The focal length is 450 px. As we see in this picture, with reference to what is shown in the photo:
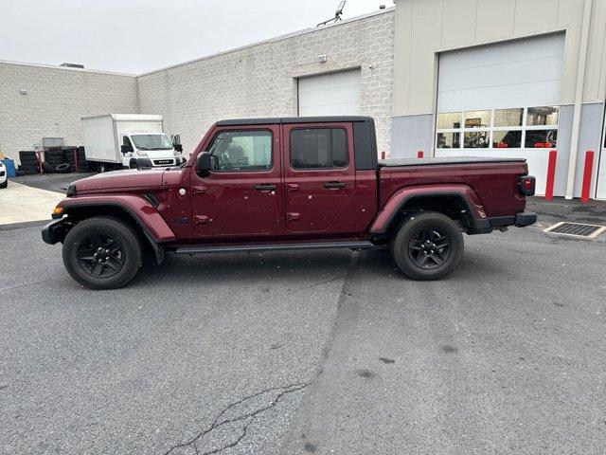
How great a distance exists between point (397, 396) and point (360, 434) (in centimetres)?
48

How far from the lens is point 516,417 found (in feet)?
8.74

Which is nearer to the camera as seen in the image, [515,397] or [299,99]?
[515,397]

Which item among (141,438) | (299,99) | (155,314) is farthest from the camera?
(299,99)

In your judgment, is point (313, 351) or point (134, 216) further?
point (134, 216)

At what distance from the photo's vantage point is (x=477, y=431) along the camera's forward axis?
8.34 feet

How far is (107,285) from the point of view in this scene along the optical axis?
5.13 m

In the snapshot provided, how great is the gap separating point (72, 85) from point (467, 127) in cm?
2424

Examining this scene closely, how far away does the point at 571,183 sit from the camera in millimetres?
11438

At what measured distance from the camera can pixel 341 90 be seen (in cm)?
1694

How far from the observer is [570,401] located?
2.82 metres

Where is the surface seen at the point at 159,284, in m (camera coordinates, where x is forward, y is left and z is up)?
(5.32, 1.71, -0.68)

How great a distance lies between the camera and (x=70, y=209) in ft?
16.8

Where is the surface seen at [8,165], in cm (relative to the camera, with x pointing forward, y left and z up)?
(2130, 1401, 296)

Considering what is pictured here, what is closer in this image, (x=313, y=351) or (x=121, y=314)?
(x=313, y=351)

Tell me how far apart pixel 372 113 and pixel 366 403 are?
13989 mm

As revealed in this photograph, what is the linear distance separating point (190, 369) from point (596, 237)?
23.1ft

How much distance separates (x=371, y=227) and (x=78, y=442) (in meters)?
3.59

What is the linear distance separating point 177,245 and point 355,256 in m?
2.52

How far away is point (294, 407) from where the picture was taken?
9.23ft

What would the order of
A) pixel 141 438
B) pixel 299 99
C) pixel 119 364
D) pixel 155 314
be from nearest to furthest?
pixel 141 438 → pixel 119 364 → pixel 155 314 → pixel 299 99

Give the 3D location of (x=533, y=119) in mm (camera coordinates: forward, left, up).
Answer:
(12078, -6232, 2905)

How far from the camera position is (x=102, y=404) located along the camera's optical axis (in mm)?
2885
